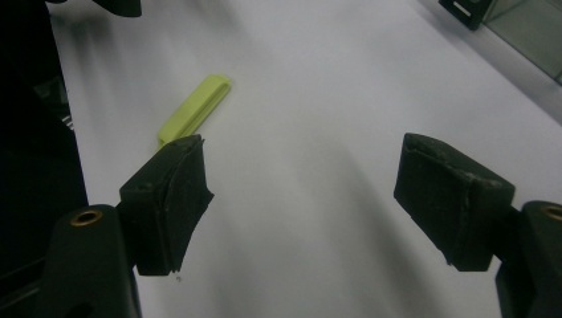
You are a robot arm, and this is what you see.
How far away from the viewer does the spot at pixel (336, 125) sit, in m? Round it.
0.16 m
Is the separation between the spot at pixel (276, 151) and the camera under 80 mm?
No
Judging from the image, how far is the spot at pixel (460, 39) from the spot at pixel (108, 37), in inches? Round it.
10 in
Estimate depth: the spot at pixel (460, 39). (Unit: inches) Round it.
6 in
